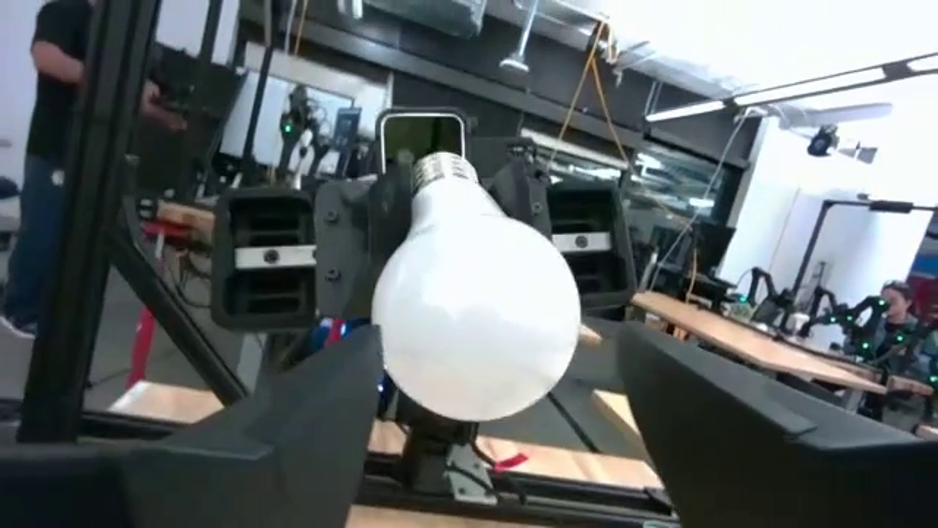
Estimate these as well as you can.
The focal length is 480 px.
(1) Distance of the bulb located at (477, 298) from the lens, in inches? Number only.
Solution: 4.6
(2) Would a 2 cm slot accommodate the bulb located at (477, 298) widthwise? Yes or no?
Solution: No.
